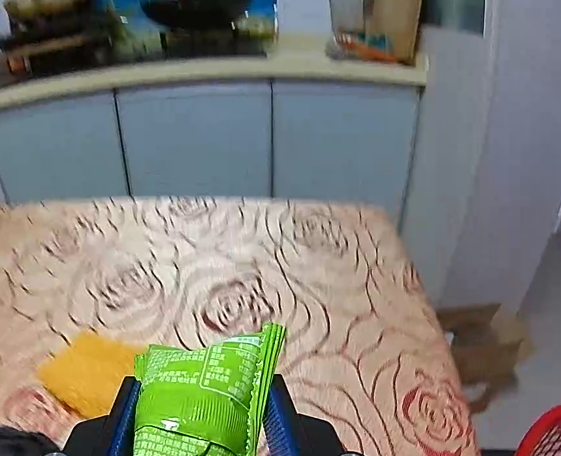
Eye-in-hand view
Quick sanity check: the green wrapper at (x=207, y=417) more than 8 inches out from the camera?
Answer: No
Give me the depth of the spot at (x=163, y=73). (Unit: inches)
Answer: About 33.4 inches
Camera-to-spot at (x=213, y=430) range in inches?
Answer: About 3.5 inches
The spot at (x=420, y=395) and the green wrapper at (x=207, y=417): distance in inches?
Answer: About 7.8 inches
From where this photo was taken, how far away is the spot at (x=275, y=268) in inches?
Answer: About 13.9 inches
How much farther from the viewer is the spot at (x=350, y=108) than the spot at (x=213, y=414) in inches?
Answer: About 33.7 inches
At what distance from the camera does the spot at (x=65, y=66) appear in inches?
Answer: About 37.1 inches
